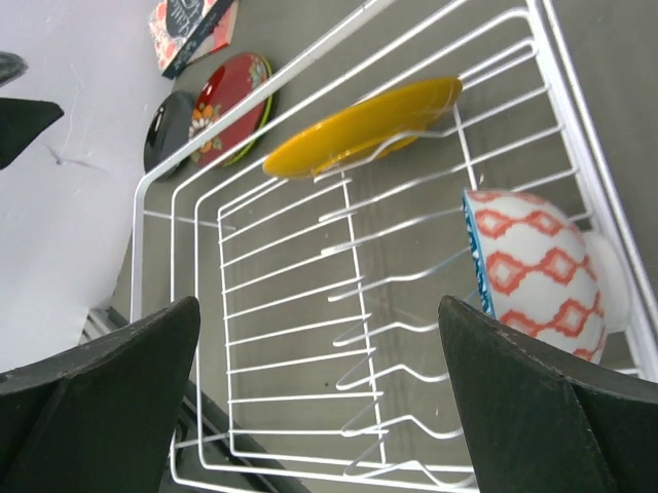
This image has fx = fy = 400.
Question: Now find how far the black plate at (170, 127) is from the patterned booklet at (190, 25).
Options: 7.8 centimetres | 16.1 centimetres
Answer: 16.1 centimetres

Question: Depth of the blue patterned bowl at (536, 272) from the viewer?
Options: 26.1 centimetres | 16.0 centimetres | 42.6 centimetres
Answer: 16.0 centimetres

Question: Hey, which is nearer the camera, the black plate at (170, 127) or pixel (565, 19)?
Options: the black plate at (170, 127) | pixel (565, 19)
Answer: pixel (565, 19)

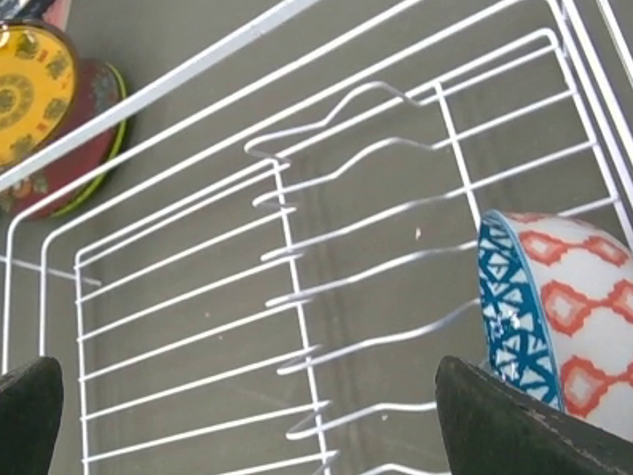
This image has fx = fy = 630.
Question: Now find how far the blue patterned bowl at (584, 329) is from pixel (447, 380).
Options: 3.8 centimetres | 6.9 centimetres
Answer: 6.9 centimetres

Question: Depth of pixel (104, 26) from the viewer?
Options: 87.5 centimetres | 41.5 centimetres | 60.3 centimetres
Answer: 60.3 centimetres

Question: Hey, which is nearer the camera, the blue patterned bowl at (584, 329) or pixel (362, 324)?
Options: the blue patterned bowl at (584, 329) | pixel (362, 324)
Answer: the blue patterned bowl at (584, 329)

